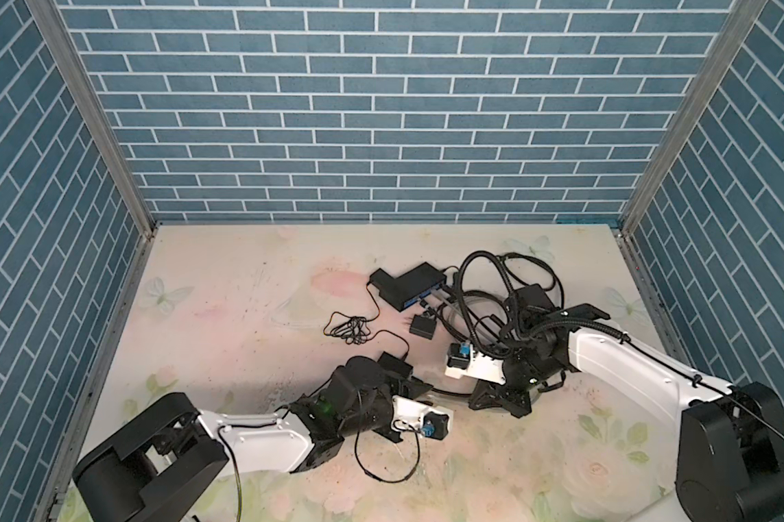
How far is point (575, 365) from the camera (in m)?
0.641
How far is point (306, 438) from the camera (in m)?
0.625
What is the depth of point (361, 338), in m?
1.030
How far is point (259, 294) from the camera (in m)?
1.109
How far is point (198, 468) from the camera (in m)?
0.451
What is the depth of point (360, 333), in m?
1.031
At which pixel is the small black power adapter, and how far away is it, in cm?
(422, 325), 103.7 cm
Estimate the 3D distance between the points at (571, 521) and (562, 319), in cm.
38.7
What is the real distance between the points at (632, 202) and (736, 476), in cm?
90.5
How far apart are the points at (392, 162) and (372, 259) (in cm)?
22.8
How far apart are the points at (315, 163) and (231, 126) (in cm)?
19.5
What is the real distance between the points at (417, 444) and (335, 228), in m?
0.668
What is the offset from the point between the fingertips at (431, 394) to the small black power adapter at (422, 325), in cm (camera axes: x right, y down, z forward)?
0.7, -9.4, 19.1
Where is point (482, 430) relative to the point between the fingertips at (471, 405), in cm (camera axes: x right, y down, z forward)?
3.2, 6.1, 5.8
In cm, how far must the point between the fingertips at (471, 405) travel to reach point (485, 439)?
9.5
